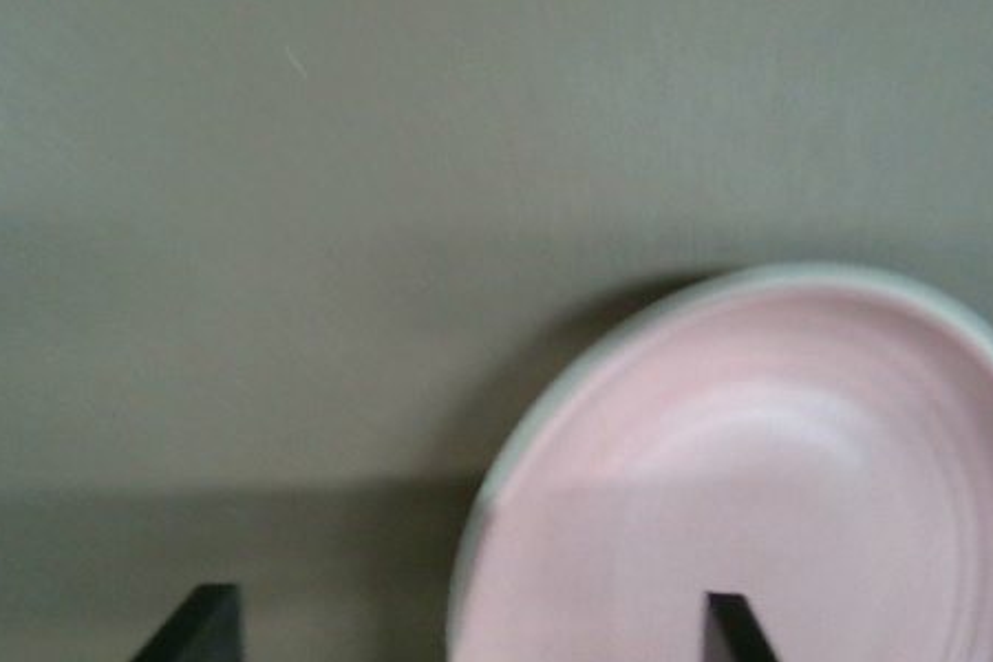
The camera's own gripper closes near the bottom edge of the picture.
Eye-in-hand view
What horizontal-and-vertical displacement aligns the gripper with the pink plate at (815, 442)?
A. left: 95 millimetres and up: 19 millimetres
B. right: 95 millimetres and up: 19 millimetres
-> B. right: 95 millimetres and up: 19 millimetres
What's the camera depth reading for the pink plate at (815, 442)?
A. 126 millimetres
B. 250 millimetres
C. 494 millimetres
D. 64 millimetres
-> B. 250 millimetres
